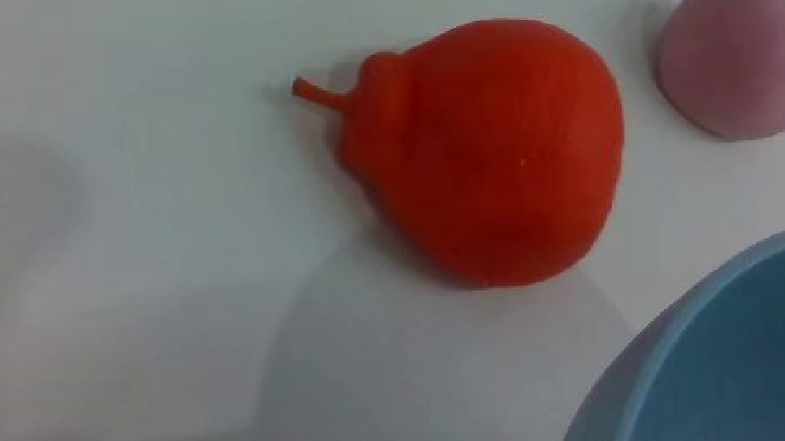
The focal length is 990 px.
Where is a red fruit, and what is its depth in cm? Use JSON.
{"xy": [484, 132], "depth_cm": 28.5}
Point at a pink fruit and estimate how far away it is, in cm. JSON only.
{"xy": [741, 51], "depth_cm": 37.2}
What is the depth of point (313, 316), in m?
0.288
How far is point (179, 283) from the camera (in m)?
0.276
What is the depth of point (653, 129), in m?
0.388
